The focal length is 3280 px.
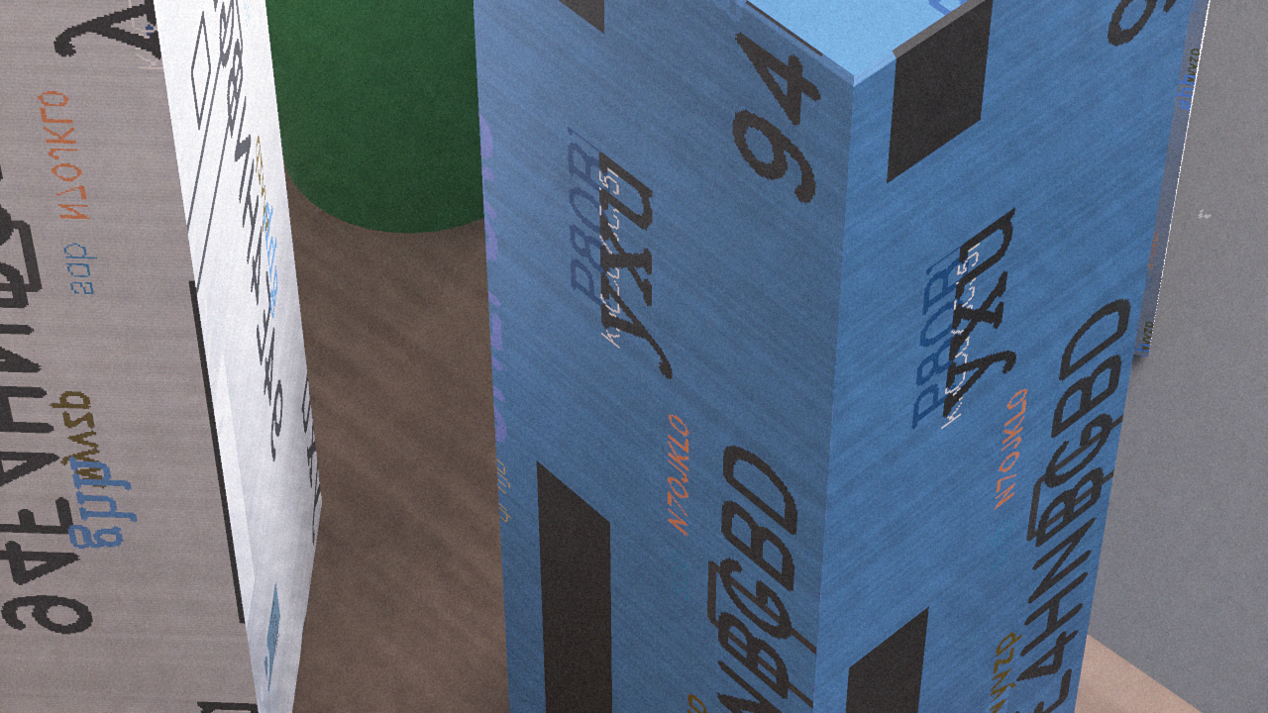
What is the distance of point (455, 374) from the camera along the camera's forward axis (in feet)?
2.119

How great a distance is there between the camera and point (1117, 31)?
430mm

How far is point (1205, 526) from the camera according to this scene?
0.622 metres

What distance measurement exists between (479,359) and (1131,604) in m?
0.137

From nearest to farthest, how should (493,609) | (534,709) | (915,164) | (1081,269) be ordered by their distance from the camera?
(915,164) → (1081,269) → (534,709) → (493,609)

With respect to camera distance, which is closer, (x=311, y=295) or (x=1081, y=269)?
(x=1081, y=269)

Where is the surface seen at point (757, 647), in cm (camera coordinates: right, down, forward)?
(1.8, 4.3, 48.7)

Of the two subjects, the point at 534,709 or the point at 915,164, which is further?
the point at 534,709

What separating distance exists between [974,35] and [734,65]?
30mm

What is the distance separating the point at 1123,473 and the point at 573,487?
161 millimetres

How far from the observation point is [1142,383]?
0.646 metres

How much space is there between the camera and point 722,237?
0.433m

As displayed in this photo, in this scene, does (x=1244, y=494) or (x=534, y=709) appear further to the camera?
(x=1244, y=494)

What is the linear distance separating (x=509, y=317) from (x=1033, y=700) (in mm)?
117

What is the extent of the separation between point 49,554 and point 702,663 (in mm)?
105

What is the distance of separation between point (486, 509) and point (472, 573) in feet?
0.052

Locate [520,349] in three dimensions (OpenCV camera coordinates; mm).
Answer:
(-17, -1, 496)

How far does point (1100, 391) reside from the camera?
49.2cm

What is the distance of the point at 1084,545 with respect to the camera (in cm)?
52.1

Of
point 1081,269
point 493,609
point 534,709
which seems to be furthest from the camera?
point 493,609

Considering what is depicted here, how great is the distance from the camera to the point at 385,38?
62.3 centimetres

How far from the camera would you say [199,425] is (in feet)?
1.619

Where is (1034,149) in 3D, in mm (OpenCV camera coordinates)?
(53, -27, 433)
